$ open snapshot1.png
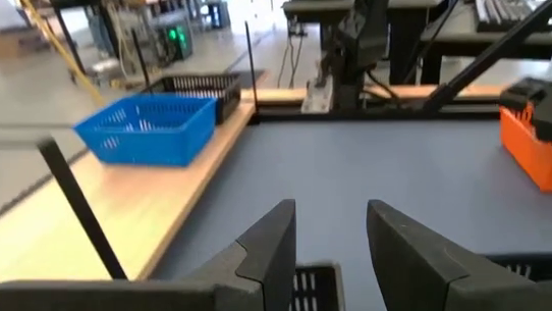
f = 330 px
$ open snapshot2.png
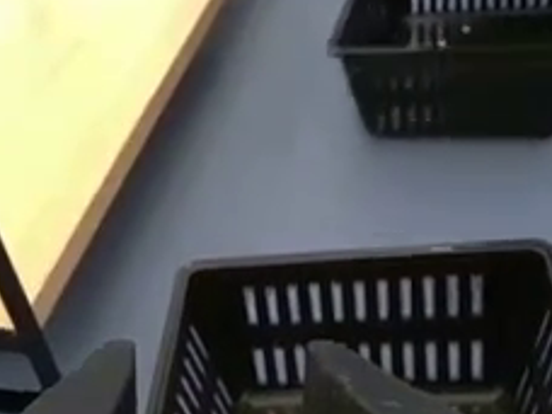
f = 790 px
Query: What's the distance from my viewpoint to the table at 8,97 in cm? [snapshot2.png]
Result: 39.0 cm
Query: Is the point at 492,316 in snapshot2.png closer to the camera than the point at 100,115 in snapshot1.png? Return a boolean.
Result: True
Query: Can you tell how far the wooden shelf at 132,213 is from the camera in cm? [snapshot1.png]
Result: 34.6 cm
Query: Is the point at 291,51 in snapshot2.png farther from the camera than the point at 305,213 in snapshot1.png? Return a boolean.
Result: True
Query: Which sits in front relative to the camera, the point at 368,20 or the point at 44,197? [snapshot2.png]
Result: The point at 44,197
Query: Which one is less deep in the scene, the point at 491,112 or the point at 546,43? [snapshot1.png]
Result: The point at 491,112
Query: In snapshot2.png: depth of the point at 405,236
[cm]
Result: 33.8 cm
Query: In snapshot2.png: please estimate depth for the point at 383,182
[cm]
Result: 36.9 cm
